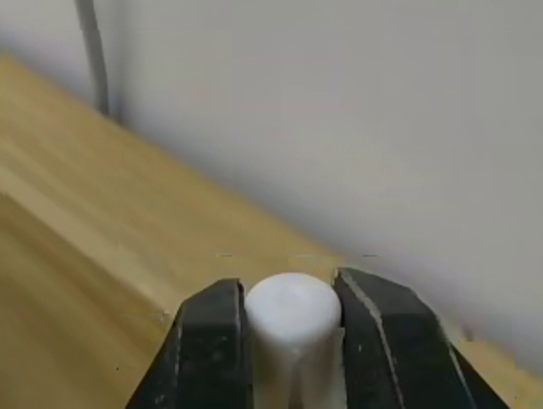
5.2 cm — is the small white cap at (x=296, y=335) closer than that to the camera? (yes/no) no
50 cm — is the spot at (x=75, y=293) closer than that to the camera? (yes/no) yes
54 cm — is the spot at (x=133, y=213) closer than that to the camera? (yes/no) yes
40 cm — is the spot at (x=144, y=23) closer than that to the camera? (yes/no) yes
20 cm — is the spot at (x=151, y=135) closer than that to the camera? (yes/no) no
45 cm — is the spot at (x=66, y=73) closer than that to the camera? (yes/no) yes
